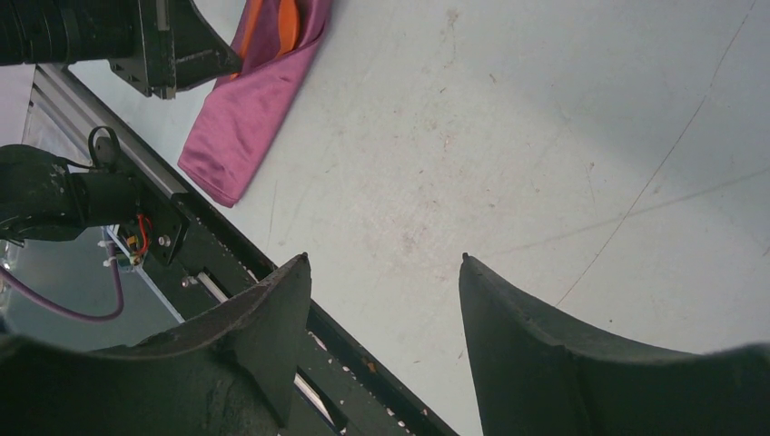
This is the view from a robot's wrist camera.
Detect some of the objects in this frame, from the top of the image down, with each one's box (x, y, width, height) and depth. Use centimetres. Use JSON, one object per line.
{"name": "maroon folded cloth", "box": [178, 0, 153, 207], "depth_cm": 36.9}
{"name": "orange object", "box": [276, 0, 25, 58], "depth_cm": 32.5}

